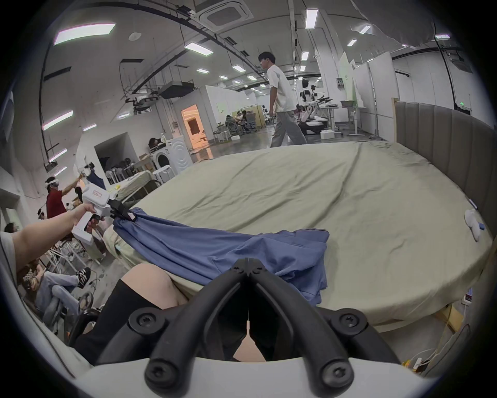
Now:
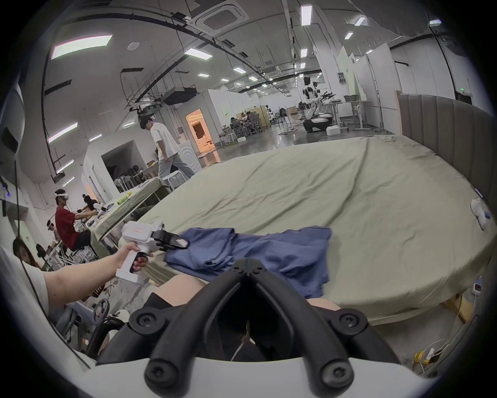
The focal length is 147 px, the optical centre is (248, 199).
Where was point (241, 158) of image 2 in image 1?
[231, 156]
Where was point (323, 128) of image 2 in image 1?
[318, 131]
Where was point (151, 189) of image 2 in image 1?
[140, 183]
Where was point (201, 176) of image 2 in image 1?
[189, 172]
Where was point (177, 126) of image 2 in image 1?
[172, 121]
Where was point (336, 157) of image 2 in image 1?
[326, 160]
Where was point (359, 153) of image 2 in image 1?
[351, 157]
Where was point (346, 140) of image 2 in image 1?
[339, 144]
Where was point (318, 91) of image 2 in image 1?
[316, 94]
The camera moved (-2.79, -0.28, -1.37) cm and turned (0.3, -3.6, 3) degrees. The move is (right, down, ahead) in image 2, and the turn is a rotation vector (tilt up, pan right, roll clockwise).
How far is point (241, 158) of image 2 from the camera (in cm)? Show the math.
Match in image 1: (231, 156)
Lens distortion: small
Corrected for the turn = (231, 156) rotated by (-0.3, 3.6, -3) degrees = (238, 158)
Shift in x = 238 - 241 = -3 px, too small to triangulate
Depth ~ 128.3 cm
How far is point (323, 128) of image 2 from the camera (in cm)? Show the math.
Match in image 1: (318, 131)
Lens distortion: too large to triangulate
Depth ~ 331.3 cm
